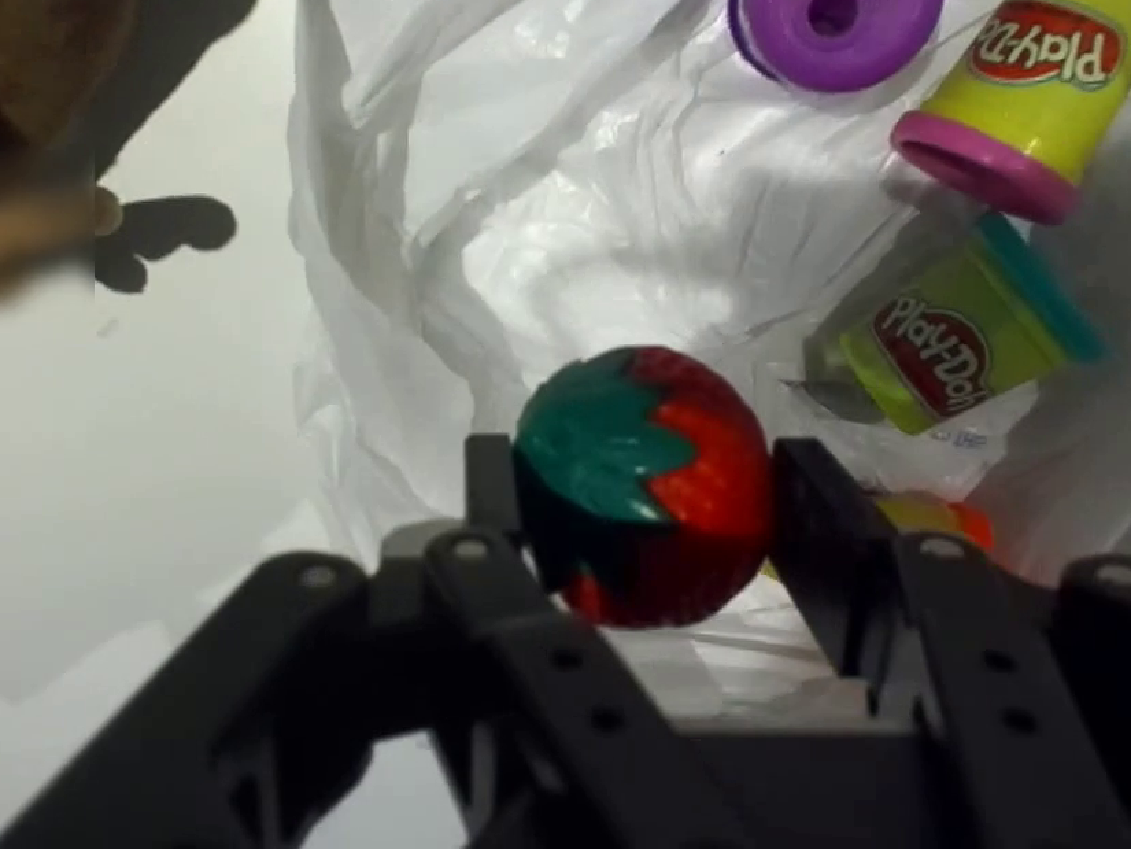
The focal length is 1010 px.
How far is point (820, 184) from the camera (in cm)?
30.2
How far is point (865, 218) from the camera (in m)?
0.303
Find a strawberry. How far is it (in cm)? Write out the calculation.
Location: (646, 484)
Endpoints: (633, 346), (653, 627)
Size in the image = √((653 - 633)² + (627 - 346)²) = 282 px
Actual size ≈ 4.5 cm
Depth = focal length · actual size / size in the image = 1010 · 4.5 / 282 = 16.1 cm
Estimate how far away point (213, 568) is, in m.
0.387
